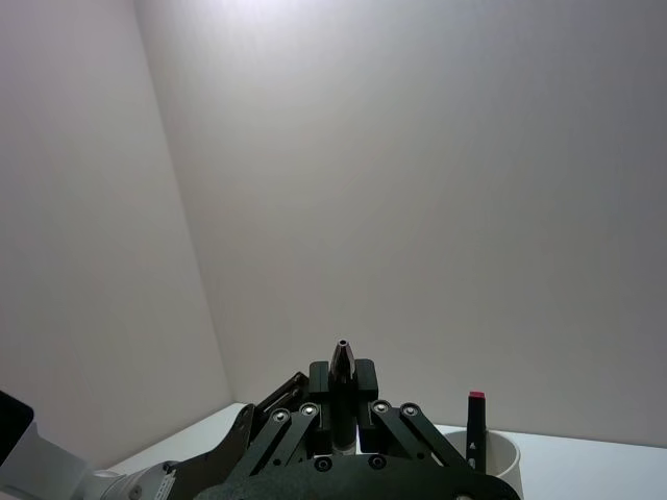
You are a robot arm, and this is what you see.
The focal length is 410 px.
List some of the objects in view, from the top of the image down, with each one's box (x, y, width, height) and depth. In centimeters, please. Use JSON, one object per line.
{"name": "black marker", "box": [466, 392, 21, 81], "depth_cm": 36.5}
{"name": "white cup", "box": [445, 431, 78, 68], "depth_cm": 34.4}

